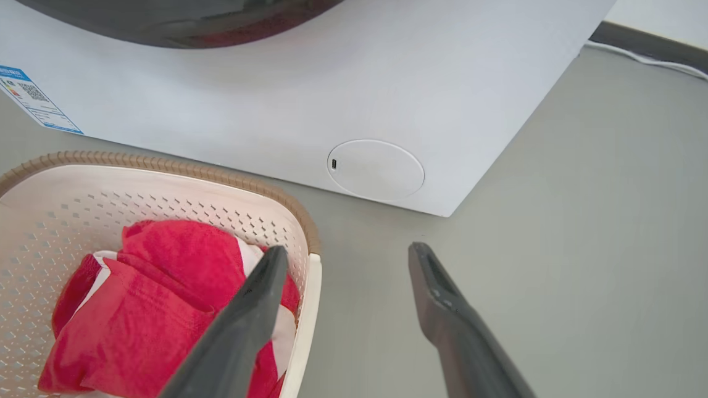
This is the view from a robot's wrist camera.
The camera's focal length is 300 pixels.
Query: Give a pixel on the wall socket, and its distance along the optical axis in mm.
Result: not visible
